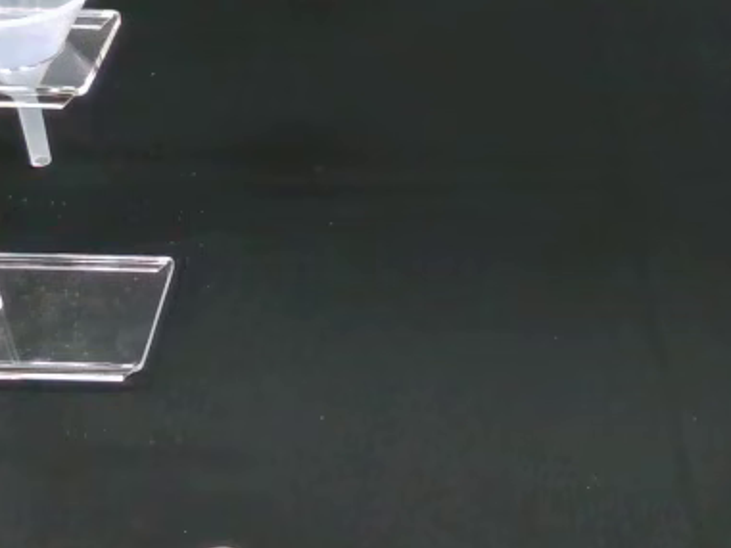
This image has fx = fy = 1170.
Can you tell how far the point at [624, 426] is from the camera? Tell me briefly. That's 64.1 centimetres.
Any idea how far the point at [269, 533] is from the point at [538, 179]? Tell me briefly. It's about 33.1 centimetres.
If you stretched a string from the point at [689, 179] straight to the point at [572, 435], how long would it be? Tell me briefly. I get 25.3 centimetres.
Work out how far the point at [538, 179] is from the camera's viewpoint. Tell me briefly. Depth: 80.7 centimetres.
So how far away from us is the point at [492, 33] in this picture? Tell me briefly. Roughly 95.3 centimetres from the viewpoint.
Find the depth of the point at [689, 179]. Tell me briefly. I'd estimate 80.2 centimetres.
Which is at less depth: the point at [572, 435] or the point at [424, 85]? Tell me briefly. the point at [572, 435]
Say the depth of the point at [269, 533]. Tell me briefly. The depth is 59.9 centimetres.
